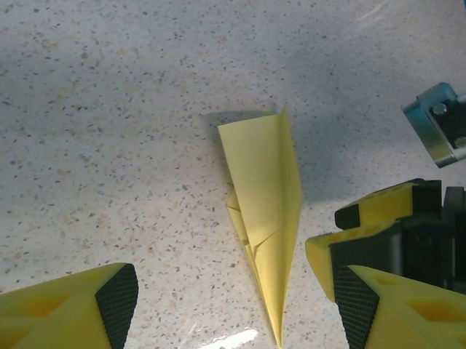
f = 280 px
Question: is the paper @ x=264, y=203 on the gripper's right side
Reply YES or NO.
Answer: YES

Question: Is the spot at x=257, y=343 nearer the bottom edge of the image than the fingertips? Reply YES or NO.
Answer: YES

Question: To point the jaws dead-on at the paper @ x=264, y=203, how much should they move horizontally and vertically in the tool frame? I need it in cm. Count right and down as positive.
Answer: 2.4, 6.5

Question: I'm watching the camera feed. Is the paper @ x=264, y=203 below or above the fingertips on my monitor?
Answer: above

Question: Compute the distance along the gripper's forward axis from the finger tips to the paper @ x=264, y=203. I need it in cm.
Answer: 14.6

